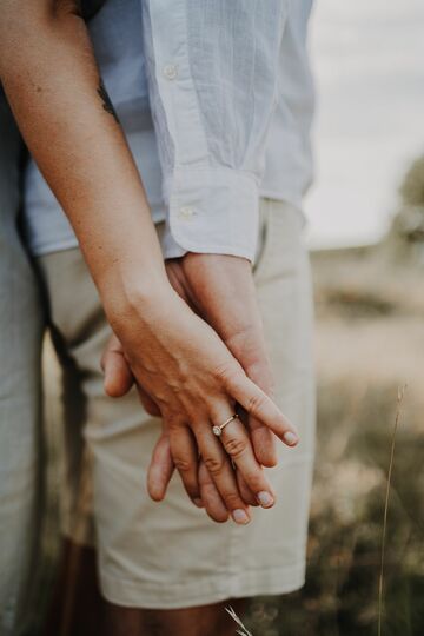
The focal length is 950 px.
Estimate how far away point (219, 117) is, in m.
0.75
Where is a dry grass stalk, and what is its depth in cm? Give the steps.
Pixel: (385, 510)
Edge pixels: (378, 635), (399, 388)
Apparent size = √((399 − 378)² + (635 − 388)²) = 248 px
Real size ≈ 20.4 cm
Depth = focal length × real size / apparent size = 950 × 20.4 / 248 = 78.1 cm
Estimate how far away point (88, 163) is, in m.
0.74
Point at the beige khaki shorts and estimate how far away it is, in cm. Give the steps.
Pixel: (127, 443)
Edge pixels: (170, 605), (265, 199)
Apparent size = √((265 − 170)² + (605 − 199)²) = 417 px
Real size ≈ 38.3 cm
Depth = focal length × real size / apparent size = 950 × 38.3 / 417 = 87.3 cm
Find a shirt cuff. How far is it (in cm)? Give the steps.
Pixel: (211, 212)
Edge pixels: (169, 212), (258, 213)
Apparent size = √((258 − 169)² + (213 − 212)²) = 89 px
Real size ≈ 7.2 cm
Depth = focal length × real size / apparent size = 950 × 7.2 / 89 = 76.9 cm
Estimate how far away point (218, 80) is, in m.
0.74
